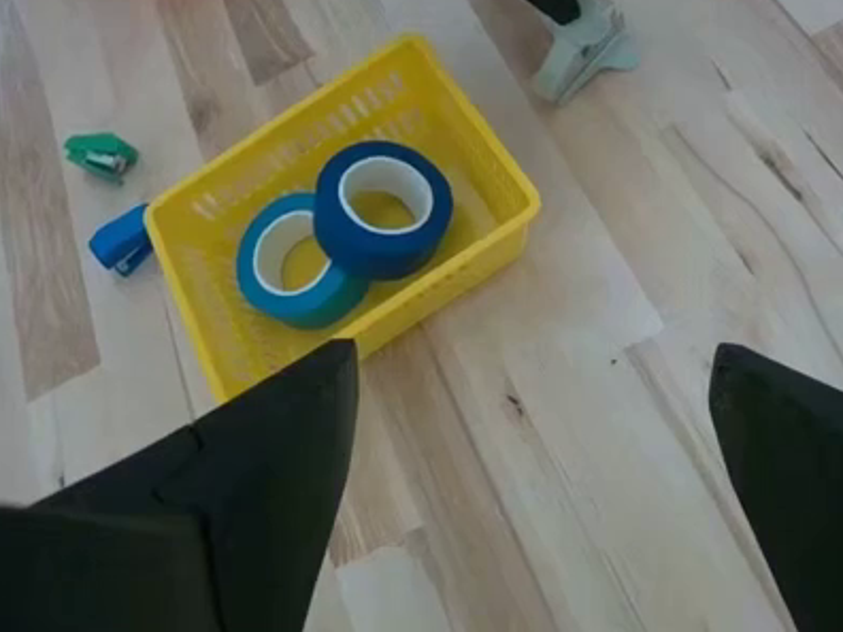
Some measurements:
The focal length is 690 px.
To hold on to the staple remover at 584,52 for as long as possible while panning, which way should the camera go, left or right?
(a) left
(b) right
(b)
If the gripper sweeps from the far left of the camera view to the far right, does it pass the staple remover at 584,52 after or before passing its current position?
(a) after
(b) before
(a)
